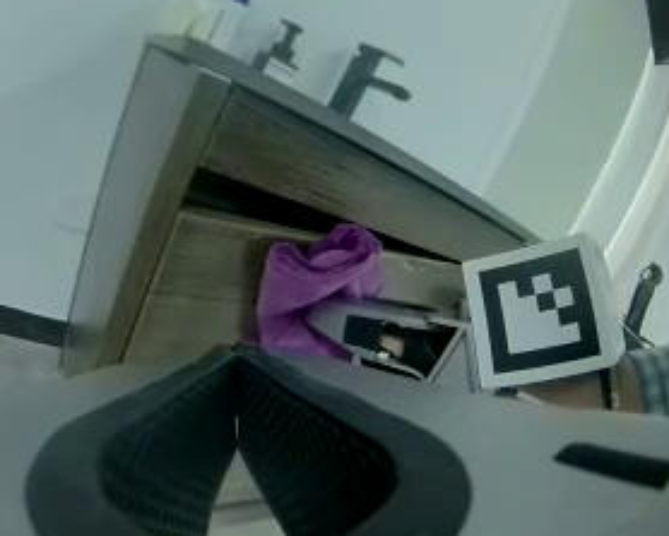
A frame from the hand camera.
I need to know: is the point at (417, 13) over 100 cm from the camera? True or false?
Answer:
false
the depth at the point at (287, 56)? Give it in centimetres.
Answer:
about 58.8 cm
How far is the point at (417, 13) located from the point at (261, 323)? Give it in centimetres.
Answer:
about 78.8 cm
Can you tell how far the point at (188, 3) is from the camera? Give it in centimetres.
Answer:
about 42.3 cm
